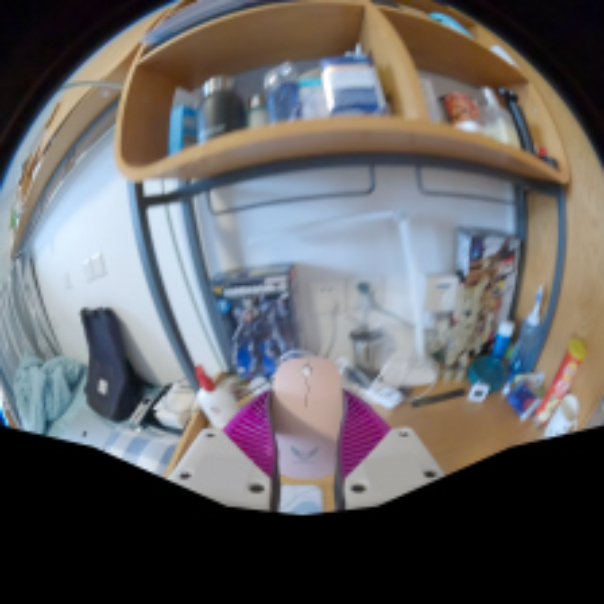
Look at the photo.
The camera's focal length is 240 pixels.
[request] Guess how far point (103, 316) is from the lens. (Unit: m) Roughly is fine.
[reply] 0.65 m
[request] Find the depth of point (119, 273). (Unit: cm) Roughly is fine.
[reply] 64 cm
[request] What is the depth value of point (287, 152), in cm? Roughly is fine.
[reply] 30 cm
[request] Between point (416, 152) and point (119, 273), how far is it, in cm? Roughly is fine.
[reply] 92 cm
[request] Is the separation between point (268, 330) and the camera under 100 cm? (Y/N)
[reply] Y
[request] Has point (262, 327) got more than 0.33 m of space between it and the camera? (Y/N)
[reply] Y
